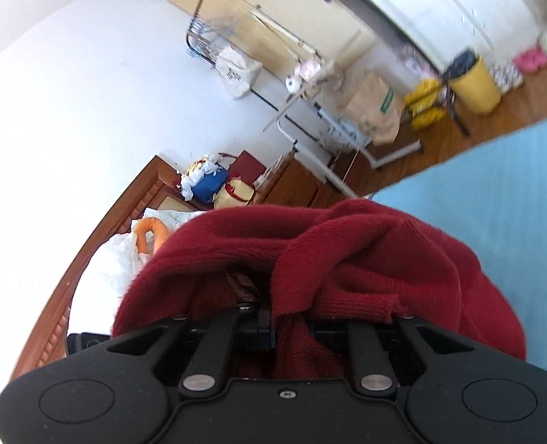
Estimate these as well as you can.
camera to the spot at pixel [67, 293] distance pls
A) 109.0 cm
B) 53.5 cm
A)
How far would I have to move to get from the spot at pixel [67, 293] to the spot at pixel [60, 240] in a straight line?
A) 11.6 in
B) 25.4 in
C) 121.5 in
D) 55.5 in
A)
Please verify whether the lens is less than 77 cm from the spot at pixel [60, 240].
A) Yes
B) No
B)
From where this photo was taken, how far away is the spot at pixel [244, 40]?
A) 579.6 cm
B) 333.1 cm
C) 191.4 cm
C)
